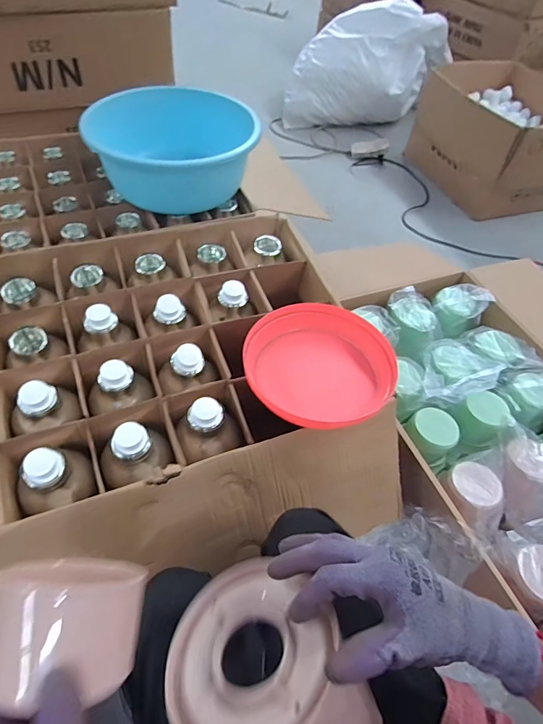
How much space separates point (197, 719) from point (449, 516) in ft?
1.73

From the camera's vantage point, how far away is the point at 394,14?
6.325 feet

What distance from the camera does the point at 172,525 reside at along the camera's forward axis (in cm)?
53.8

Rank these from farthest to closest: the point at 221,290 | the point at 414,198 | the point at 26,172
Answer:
the point at 414,198
the point at 26,172
the point at 221,290

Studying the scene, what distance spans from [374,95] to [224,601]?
228.7cm

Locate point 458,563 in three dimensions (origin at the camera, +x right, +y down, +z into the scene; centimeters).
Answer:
(29.5, 32.1, 64.6)

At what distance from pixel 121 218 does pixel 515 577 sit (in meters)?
0.98

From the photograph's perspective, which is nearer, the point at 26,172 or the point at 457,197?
the point at 26,172

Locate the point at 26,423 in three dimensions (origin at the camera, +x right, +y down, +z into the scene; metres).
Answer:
(-0.365, 0.093, 0.589)

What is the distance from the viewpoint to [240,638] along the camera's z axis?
0.32m

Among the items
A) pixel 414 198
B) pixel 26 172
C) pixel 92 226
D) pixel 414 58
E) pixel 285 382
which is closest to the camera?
pixel 285 382

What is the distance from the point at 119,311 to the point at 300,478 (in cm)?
42.3

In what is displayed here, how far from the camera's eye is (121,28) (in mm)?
1079

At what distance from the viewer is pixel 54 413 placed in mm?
607

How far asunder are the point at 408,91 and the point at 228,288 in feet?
6.44

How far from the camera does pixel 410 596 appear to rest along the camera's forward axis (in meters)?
0.28

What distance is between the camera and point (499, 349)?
3.054ft

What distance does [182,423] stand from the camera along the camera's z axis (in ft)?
2.02

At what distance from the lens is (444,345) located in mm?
921

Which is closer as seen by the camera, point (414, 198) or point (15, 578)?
point (15, 578)

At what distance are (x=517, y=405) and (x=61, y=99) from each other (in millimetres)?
1345

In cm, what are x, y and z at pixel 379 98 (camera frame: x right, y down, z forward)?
(49.7, -122.7, 205.0)

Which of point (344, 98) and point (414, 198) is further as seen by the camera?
point (344, 98)
